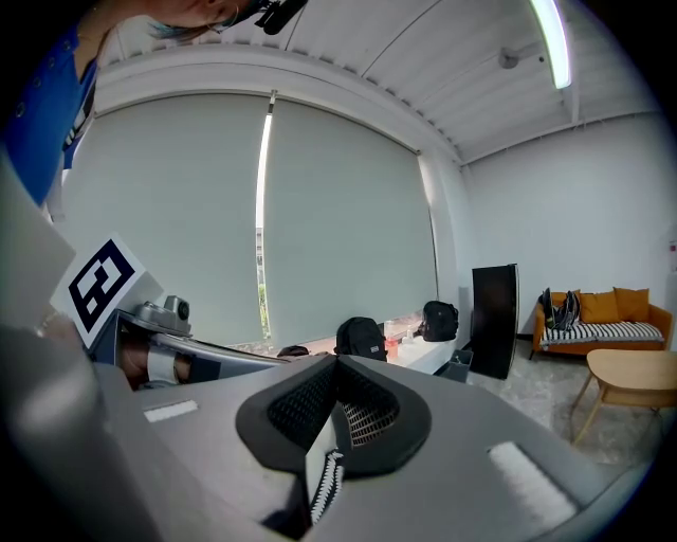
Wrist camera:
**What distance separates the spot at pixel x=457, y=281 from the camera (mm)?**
About 1465 millimeters.

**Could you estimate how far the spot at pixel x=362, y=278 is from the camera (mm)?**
About 1142 millimeters.

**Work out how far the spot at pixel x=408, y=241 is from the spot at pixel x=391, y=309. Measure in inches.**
About 25.7 inches.

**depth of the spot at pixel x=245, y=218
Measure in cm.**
About 78.7 centimeters.

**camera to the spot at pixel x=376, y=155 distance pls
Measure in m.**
About 1.284 meters.

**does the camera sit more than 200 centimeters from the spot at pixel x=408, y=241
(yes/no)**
No.

